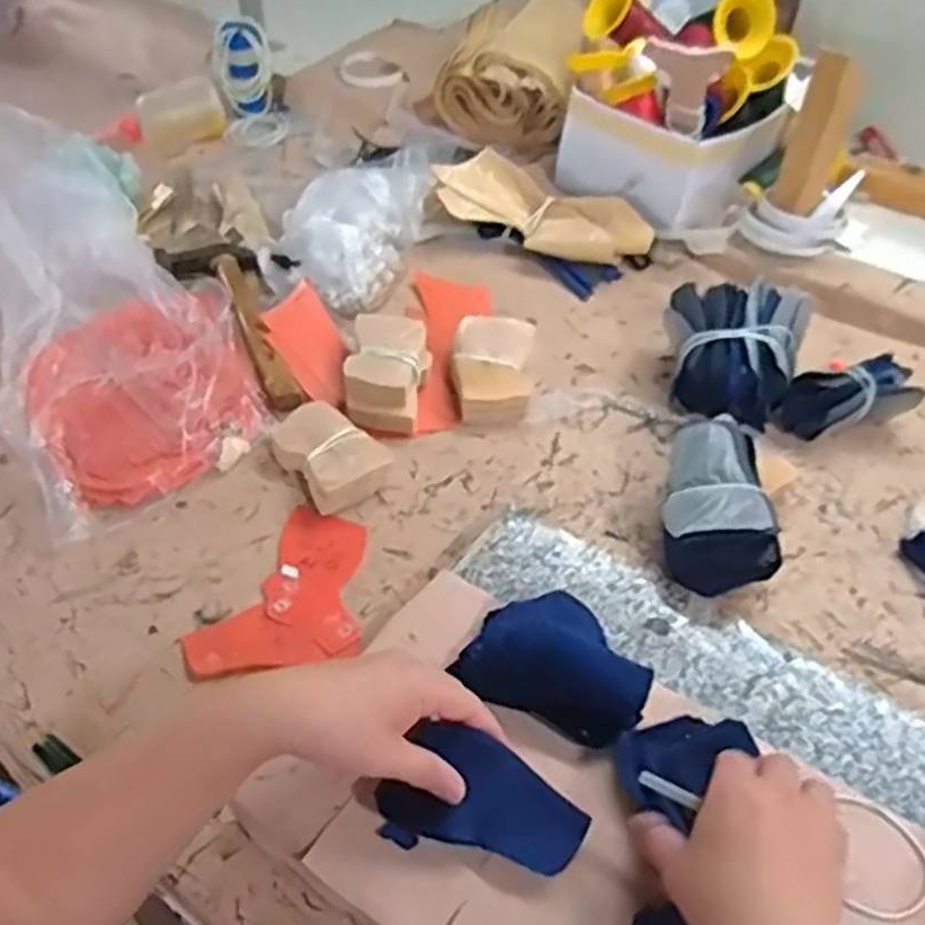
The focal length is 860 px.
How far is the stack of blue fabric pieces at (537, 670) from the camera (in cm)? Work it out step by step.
Opposite edges: (487, 614), (636, 725)
True span ≈ 11.8 cm
Span in the image = sqrt((636 - 487)^2 + (725 - 614)^2) = 186 px
Distance = focal length * true span / span in the image = 860 * 11.8 / 186 = 54.6 cm
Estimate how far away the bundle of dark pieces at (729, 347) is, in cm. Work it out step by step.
Opposite edges: (757, 281), (757, 431)
True span ≈ 12.5 cm
Span in the image = 431 - 281 = 150 px
Distance = focal length * true span / span in the image = 860 * 12.5 / 150 = 71.7 cm
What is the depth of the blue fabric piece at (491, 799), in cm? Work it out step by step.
Opposite edges: (377, 783), (590, 826)
True span ≈ 12.1 cm
Span in the image = sqrt((590 - 377)^2 + (826 - 783)^2) = 217 px
Distance = focal length * true span / span in the image = 860 * 12.1 / 217 = 48.0 cm
